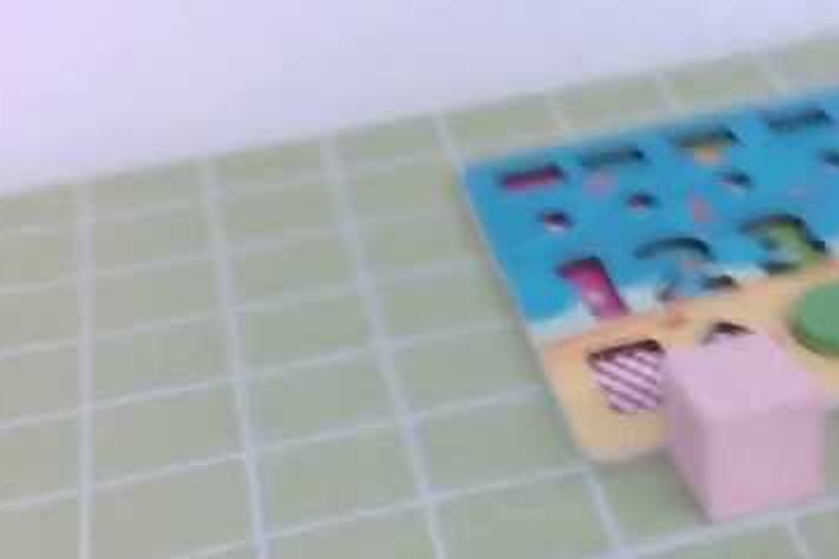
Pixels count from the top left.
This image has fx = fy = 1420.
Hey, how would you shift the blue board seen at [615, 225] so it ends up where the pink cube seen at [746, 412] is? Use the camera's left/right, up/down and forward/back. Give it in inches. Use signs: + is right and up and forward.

(1.4, -2.6, -5.3)

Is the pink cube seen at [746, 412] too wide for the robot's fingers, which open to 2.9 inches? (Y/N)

N

